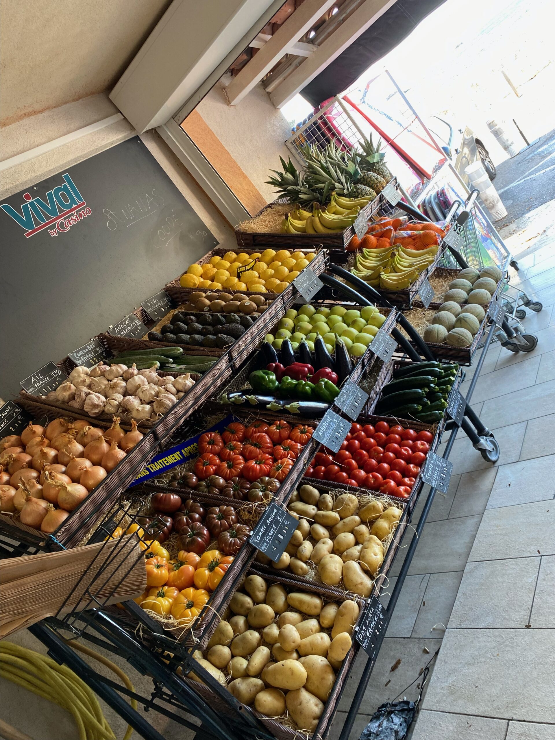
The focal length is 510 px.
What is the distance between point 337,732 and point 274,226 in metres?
3.82

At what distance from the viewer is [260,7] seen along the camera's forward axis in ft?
11.6

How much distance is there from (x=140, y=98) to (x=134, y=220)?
0.96m

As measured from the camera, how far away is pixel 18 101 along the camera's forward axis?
126 inches

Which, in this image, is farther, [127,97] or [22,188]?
[127,97]

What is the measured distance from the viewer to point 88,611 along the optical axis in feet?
5.21

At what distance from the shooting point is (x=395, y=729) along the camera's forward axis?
7.84 feet

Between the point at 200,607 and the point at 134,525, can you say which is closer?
the point at 200,607

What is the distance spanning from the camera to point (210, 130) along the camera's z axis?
4.95 metres

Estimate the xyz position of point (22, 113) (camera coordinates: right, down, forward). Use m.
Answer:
(-1.68, -1.69, 3.33)

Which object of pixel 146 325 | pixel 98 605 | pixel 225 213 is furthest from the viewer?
pixel 225 213

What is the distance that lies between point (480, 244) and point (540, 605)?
13.2 feet

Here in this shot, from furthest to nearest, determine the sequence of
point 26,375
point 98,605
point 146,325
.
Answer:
point 146,325
point 26,375
point 98,605

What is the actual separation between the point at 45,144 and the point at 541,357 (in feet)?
14.0

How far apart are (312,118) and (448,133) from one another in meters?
4.67

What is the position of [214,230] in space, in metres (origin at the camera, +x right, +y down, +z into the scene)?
(-0.58, -1.29, 4.68)

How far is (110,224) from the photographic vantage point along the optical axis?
148 inches

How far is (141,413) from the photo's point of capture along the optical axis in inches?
96.7

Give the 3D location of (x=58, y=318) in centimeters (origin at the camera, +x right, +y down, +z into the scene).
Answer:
(-145, -34, 335)

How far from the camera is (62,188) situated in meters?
3.49

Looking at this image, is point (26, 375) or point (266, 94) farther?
point (266, 94)

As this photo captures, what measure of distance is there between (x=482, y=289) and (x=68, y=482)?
3.44 metres

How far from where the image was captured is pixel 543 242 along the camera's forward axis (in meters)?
6.63
